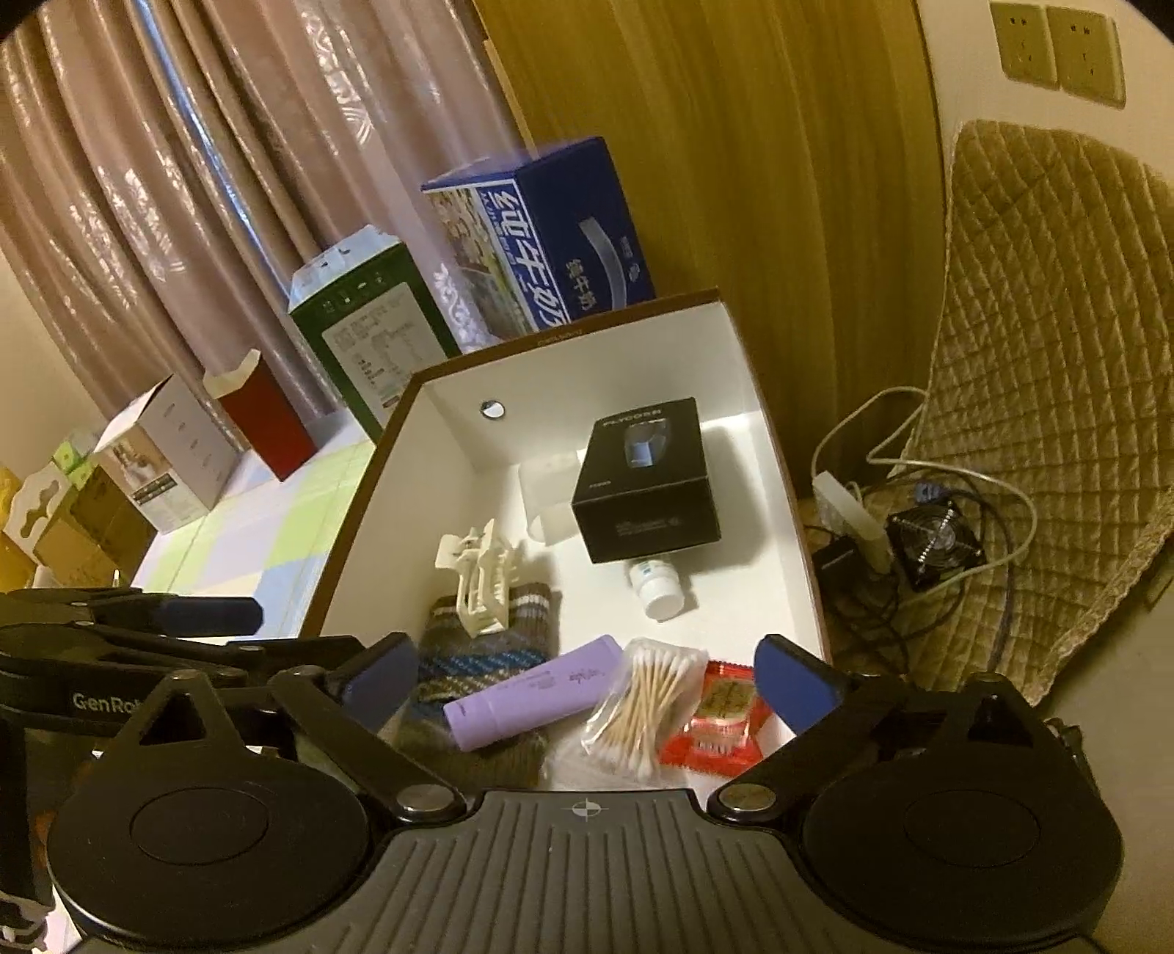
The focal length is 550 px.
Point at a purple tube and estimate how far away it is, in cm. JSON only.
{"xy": [534, 699], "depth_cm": 28.1}
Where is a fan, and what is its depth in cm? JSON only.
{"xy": [932, 544], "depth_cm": 59.5}
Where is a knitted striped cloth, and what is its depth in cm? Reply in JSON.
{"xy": [470, 661], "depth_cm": 32.5}
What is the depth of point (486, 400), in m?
0.425
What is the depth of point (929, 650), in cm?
54.5
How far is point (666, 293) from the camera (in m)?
0.614
